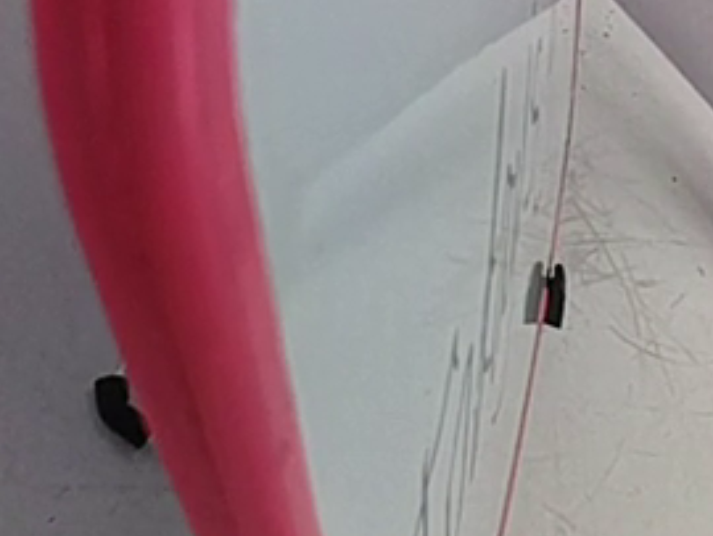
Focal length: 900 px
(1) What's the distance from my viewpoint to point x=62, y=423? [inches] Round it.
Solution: 11
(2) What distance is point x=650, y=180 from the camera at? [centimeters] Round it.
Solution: 58
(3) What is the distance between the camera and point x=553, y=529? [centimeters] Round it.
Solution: 37
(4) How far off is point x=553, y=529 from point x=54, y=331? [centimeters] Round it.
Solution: 22
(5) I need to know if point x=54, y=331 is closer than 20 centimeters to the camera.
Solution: Nope
